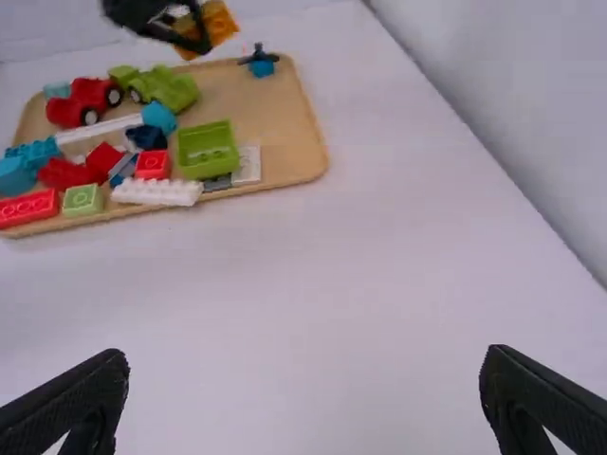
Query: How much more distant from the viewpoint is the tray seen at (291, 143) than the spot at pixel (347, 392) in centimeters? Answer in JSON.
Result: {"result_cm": 17}
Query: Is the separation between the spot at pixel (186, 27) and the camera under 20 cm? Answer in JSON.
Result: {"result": false}
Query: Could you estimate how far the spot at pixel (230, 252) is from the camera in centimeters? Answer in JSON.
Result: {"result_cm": 37}
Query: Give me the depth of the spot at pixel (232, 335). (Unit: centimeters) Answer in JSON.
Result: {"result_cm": 32}
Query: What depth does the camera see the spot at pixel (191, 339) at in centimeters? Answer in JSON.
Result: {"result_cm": 32}
